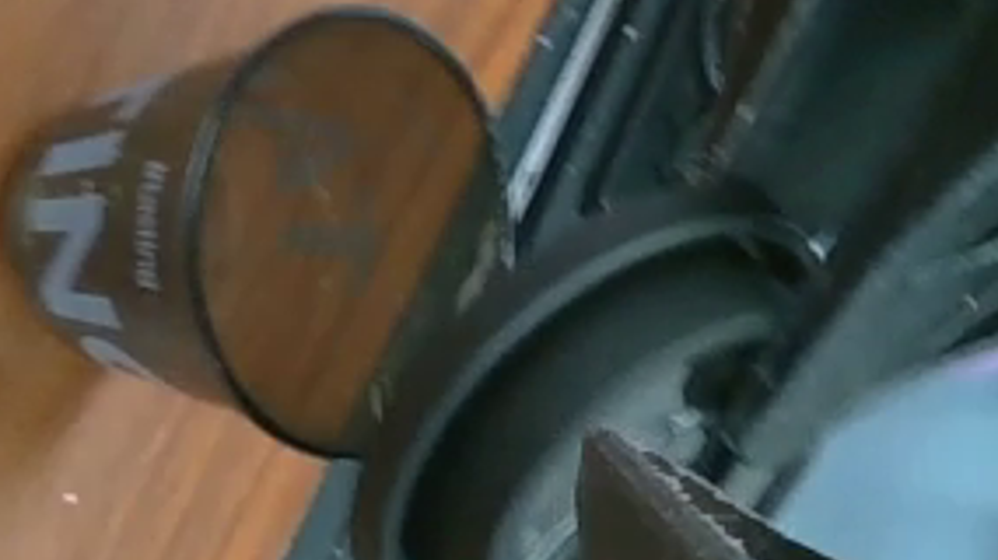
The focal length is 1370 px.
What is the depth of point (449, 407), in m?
0.19
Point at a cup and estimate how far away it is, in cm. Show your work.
Position in the image: (148, 246)
Opposite edges: (136, 371), (407, 23)
Apparent size = √((407 − 136)² + (371 − 23)²) = 441 px
True size ≈ 9.1 cm
Depth = focal length × true size / apparent size = 1370 × 9.1 / 441 = 28.3 cm
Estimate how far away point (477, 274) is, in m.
0.29
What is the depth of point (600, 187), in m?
0.46
